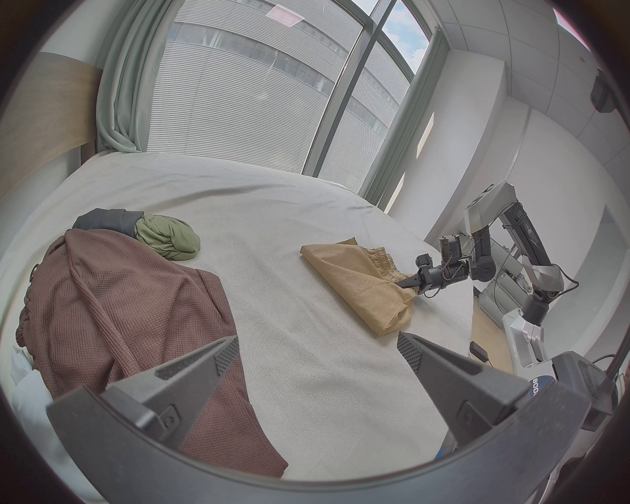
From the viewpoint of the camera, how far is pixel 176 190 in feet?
1.341

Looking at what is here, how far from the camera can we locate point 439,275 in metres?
0.351

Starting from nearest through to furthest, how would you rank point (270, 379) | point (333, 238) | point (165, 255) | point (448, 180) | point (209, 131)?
point (270, 379) → point (165, 255) → point (333, 238) → point (209, 131) → point (448, 180)

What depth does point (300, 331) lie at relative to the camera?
0.238 meters

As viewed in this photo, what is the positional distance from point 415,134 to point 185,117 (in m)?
2.334

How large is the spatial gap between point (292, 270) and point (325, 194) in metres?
0.778

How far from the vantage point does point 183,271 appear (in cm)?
20.1

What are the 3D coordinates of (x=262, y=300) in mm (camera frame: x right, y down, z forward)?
(-83, 77, 259)

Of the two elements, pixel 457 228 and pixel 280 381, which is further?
pixel 457 228

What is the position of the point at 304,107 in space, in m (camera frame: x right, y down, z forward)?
(-0.088, -1.171, 1.118)

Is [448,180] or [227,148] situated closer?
[227,148]

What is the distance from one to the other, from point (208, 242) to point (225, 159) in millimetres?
1078

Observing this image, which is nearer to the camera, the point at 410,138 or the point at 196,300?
the point at 196,300

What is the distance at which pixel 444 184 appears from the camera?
157.0cm

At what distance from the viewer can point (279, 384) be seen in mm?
167

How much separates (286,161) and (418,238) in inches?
47.90

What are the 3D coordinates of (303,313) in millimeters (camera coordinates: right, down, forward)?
(-18, 101, 269)

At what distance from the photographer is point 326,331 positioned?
25.4cm

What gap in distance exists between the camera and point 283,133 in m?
1.184

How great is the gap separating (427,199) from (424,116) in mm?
1064

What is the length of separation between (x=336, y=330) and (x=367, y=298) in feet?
0.268

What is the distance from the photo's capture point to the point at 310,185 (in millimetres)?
1093

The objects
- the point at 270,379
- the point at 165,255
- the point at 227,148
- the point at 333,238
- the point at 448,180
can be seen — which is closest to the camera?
the point at 270,379
